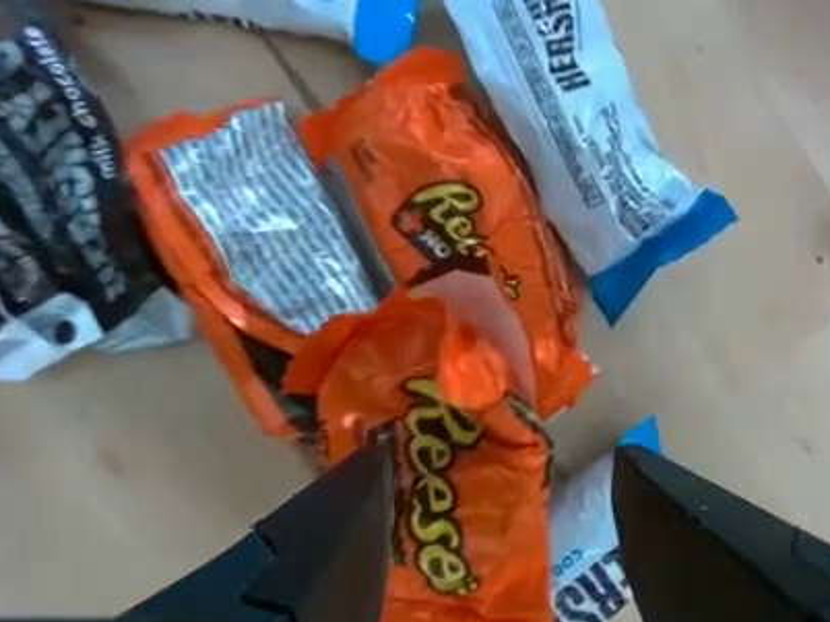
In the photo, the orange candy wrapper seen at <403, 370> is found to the left of the gripper.
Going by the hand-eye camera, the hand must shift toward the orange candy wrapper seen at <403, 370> up.
